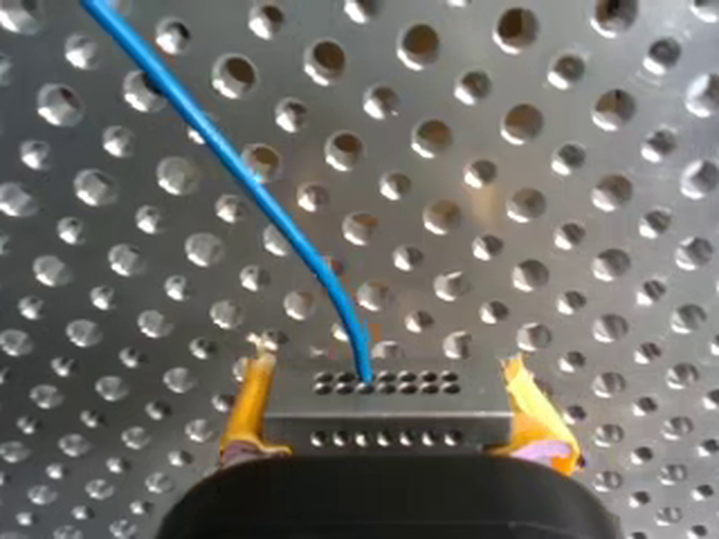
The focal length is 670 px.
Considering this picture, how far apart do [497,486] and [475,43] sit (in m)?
0.098

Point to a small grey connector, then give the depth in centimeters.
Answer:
(385, 430), 11.0 centimeters

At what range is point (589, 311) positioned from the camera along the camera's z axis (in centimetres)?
17.8

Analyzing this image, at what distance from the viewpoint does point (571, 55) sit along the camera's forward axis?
14.4 cm

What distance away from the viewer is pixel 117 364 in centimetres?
19.2

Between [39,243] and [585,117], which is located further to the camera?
[39,243]

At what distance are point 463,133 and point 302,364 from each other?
6.6 centimetres

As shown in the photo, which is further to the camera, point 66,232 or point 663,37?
point 66,232

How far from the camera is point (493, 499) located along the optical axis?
0.077 meters

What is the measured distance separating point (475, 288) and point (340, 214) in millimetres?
41

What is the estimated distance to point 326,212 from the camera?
0.541ft

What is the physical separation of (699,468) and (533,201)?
11.0 cm

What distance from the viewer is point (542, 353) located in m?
0.186

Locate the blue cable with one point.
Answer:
(234, 169)

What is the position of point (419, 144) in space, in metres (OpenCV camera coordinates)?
(0.014, -0.029, 0.156)

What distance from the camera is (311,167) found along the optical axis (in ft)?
0.521

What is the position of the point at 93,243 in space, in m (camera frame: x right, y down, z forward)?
(-0.066, -0.006, 0.171)

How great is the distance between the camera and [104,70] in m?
0.148
